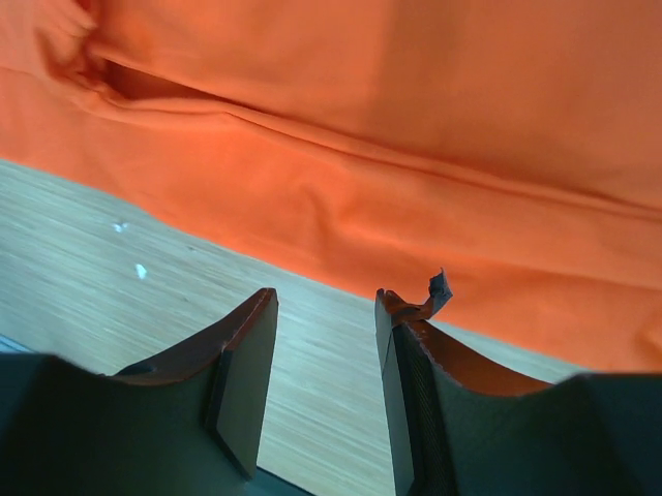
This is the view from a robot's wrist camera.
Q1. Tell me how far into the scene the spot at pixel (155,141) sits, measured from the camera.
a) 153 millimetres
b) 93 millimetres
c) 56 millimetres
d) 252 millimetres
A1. d

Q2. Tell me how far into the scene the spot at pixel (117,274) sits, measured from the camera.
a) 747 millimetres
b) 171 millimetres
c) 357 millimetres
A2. c

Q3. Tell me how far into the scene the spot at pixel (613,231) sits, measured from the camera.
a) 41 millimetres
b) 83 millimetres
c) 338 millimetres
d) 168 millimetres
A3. d

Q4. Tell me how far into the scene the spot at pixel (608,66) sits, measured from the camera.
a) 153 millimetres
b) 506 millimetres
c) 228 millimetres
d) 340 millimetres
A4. a

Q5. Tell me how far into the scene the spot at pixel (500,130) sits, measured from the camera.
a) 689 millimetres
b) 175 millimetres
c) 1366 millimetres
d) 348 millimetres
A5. b

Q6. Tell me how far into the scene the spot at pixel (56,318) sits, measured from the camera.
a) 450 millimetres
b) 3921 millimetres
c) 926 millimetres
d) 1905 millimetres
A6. a

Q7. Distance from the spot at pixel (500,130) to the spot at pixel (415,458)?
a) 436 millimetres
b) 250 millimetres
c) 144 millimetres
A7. c

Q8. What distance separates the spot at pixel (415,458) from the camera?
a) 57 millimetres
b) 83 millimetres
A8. b

